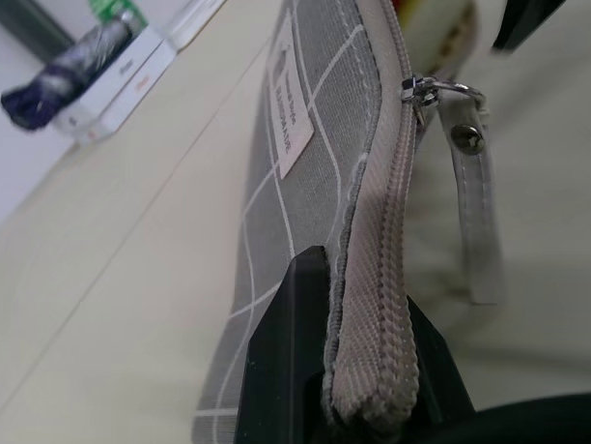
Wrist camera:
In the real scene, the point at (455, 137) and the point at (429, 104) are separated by 0.016 metres, point to point.
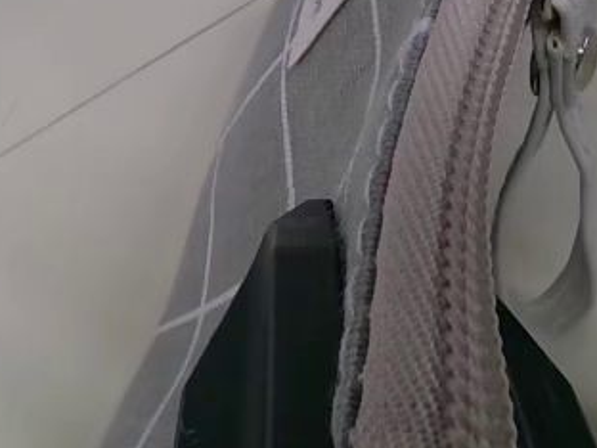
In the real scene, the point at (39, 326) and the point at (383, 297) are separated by 0.144 metres, point to point.
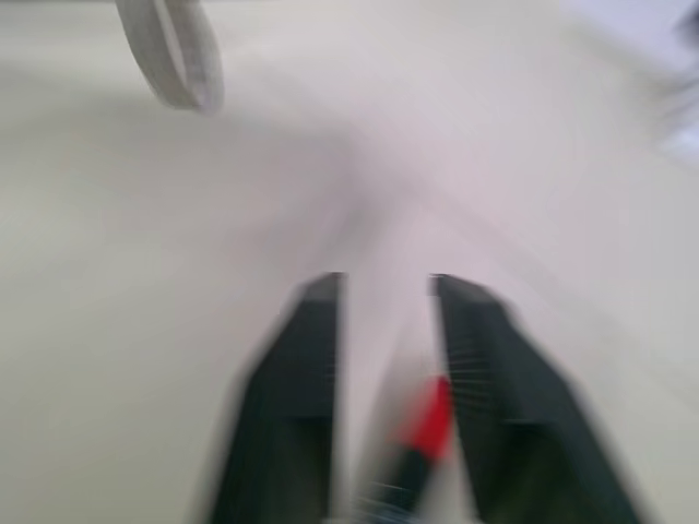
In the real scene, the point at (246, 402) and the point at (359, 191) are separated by 0.179 metres, point to point.
